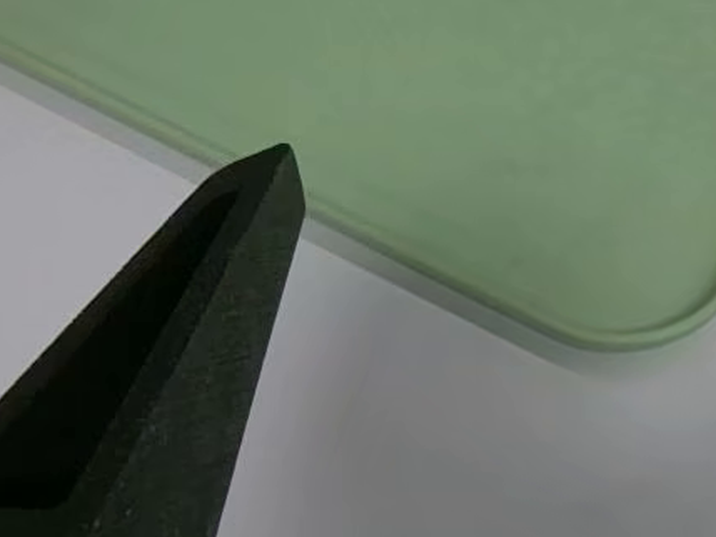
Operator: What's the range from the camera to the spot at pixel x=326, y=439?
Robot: 27.3 centimeters
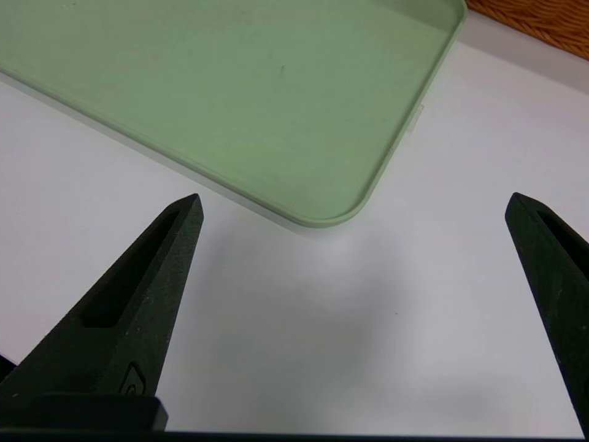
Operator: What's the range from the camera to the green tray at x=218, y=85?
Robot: 30.4 centimeters
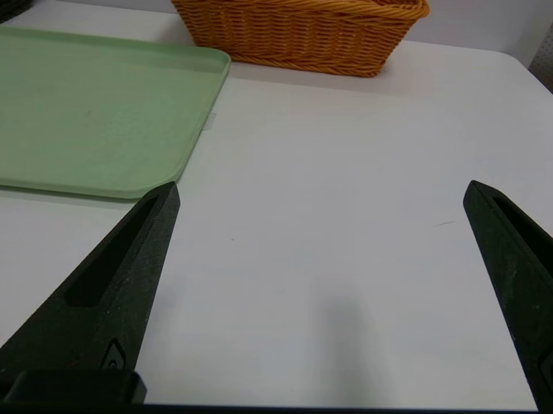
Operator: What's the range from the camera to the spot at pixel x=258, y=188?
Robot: 28.4 centimeters
